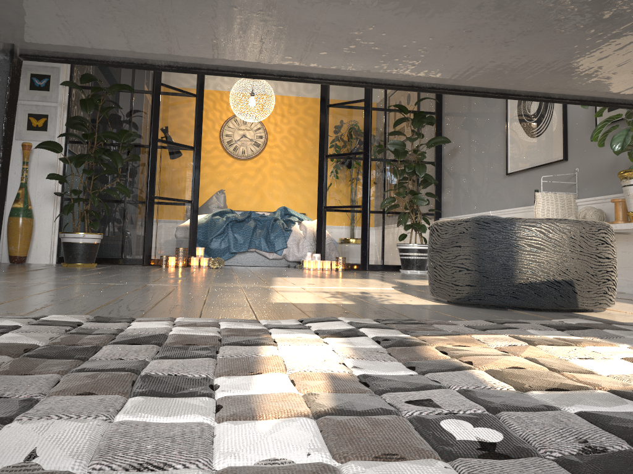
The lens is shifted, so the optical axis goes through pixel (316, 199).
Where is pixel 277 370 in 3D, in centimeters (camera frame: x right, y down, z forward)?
(-6, 25, 79)

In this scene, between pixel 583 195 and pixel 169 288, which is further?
pixel 583 195

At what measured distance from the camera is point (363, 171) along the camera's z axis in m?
5.58

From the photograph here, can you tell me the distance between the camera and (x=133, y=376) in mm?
730

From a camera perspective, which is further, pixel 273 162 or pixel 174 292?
pixel 273 162

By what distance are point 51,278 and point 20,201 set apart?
235 cm

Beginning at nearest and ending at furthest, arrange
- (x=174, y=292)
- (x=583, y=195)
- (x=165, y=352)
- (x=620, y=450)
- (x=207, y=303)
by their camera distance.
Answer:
(x=620, y=450) → (x=165, y=352) → (x=207, y=303) → (x=174, y=292) → (x=583, y=195)

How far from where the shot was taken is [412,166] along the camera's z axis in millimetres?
5484

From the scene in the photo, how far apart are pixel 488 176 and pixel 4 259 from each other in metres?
4.60

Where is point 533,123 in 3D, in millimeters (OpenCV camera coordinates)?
(1709, -598, 4302)

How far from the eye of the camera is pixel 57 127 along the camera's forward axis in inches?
210

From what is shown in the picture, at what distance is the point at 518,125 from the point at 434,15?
424 centimetres

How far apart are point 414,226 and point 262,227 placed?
1.84 meters

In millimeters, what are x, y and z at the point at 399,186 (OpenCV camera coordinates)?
(846, -139, 5567)

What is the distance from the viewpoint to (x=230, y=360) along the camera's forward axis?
0.84m

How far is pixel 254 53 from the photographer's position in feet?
2.39

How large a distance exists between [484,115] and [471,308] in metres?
3.54

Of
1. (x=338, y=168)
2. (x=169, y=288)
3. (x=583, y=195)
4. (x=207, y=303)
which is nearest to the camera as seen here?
(x=207, y=303)

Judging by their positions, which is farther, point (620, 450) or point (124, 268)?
point (124, 268)

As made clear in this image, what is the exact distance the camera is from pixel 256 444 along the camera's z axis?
1.63 feet

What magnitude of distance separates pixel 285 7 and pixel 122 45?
254mm

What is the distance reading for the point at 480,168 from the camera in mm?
5224

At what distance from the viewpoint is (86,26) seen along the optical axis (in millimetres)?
655
